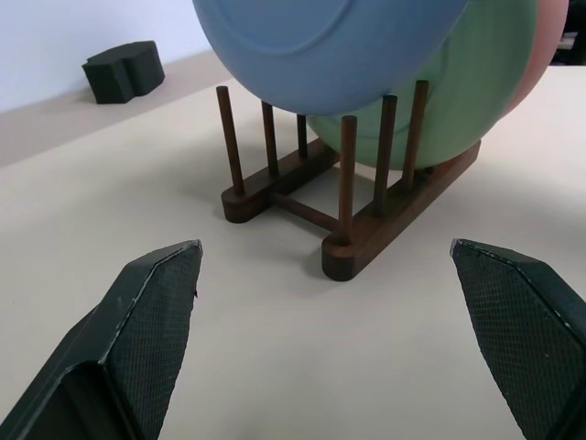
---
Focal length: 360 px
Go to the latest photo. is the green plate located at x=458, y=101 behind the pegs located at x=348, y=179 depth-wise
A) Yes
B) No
A
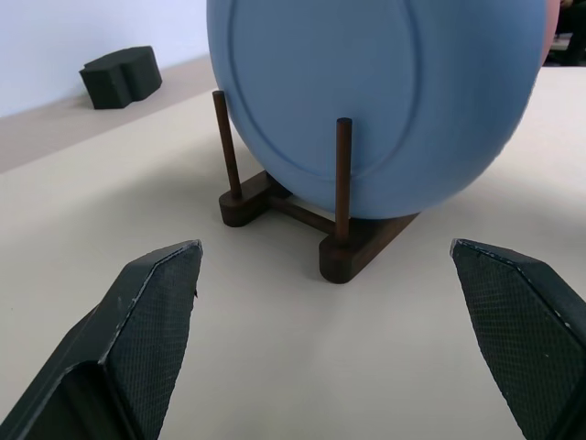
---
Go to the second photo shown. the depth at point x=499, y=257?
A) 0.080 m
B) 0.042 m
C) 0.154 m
A
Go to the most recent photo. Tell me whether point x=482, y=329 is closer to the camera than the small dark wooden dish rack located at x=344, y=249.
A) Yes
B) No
A
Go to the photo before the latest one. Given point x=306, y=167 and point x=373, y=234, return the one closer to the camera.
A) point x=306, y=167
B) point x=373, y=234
B
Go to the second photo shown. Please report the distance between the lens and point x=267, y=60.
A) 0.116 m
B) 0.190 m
B
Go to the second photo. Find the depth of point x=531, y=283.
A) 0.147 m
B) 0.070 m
B
